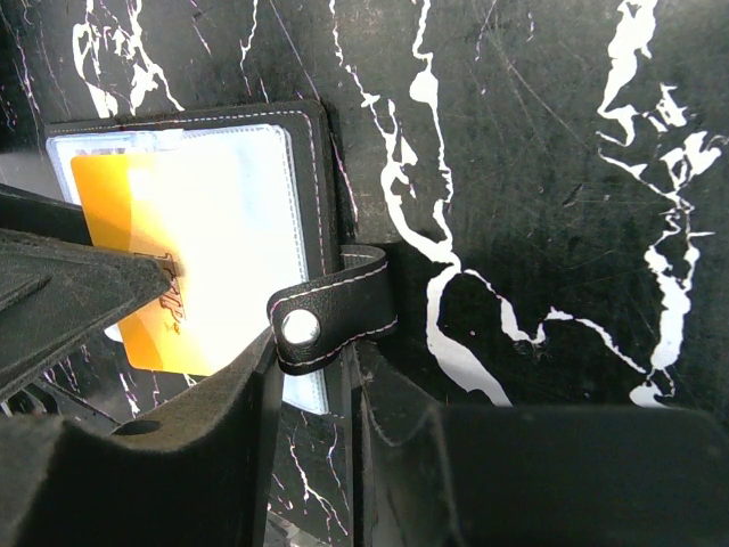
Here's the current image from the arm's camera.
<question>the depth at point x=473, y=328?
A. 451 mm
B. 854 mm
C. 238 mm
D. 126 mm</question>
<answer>D. 126 mm</answer>
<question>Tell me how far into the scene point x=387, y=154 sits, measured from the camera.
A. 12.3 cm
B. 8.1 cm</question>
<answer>A. 12.3 cm</answer>
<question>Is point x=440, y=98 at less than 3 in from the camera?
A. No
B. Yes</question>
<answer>A. No</answer>
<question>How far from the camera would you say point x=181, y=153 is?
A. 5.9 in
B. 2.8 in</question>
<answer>A. 5.9 in</answer>
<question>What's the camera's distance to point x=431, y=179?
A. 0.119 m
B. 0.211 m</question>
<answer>A. 0.119 m</answer>
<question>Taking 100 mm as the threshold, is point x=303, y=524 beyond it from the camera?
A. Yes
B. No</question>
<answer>A. Yes</answer>
